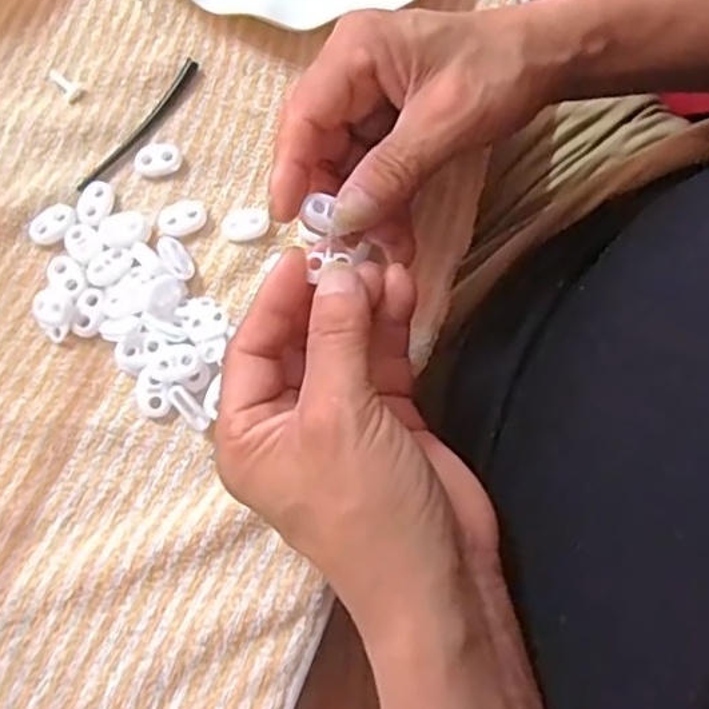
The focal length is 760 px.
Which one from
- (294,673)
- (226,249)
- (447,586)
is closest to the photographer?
(447,586)

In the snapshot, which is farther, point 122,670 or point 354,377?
point 122,670

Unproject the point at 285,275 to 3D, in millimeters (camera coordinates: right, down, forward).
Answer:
(-26, -30, 282)

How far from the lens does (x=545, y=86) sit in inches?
11.35

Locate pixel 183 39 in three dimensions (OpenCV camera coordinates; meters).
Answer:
(-0.090, -0.164, 0.377)

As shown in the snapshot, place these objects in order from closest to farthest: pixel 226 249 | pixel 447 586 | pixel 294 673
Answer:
pixel 447 586 → pixel 294 673 → pixel 226 249

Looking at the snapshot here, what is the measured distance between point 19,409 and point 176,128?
0.151m

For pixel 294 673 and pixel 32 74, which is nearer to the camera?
pixel 294 673

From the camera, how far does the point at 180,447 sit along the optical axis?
33.6 centimetres

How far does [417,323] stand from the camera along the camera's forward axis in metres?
0.345

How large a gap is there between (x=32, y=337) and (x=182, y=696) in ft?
0.540

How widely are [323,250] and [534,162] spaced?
0.590 feet

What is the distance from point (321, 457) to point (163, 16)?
263 millimetres

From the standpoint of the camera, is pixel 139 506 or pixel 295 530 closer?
pixel 295 530

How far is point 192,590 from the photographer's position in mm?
325

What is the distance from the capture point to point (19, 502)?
332 mm

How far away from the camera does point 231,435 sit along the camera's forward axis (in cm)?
27.7

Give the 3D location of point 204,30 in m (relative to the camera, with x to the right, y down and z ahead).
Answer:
(-0.079, -0.170, 0.378)

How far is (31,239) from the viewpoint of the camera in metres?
0.353

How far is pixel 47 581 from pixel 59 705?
0.046 m

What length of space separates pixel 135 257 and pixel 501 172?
0.681 ft

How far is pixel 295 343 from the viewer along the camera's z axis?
1.004 ft

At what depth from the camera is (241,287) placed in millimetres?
349
